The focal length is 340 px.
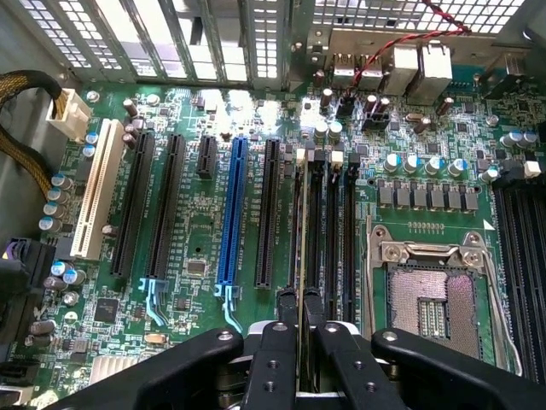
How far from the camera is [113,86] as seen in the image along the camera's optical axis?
230 mm

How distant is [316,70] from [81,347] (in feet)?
0.731

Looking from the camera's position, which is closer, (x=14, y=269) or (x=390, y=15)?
(x=14, y=269)

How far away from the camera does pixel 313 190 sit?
0.205m

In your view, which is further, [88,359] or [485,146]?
[485,146]

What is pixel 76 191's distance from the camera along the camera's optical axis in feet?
0.678

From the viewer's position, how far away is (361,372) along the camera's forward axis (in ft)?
0.270

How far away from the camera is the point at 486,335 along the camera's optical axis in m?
0.183

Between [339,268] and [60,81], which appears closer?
[339,268]

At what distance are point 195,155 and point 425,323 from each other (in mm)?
168

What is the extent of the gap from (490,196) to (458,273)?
0.183 feet

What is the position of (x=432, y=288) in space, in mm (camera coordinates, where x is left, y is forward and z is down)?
(-90, 189, 45)

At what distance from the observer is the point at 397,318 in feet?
0.603

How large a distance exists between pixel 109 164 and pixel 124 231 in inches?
1.67

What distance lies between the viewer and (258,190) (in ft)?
0.683

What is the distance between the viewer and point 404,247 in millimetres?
194

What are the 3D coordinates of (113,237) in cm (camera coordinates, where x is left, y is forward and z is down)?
(9.4, 19.7, 1.7)
